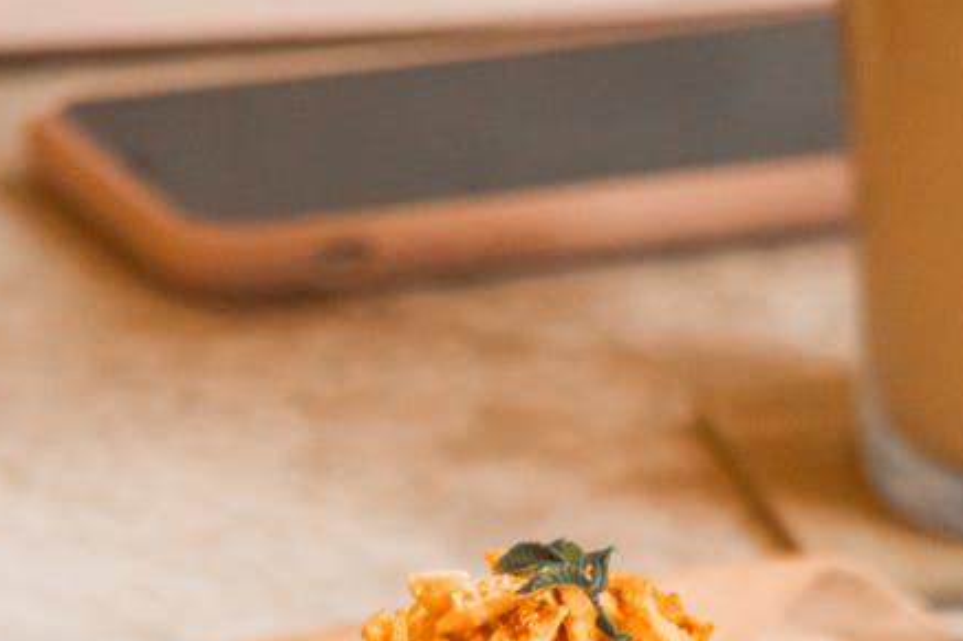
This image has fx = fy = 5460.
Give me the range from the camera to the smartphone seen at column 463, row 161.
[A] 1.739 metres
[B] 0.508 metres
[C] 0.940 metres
[C]
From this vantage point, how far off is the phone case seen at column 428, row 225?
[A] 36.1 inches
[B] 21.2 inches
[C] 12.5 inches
[A]
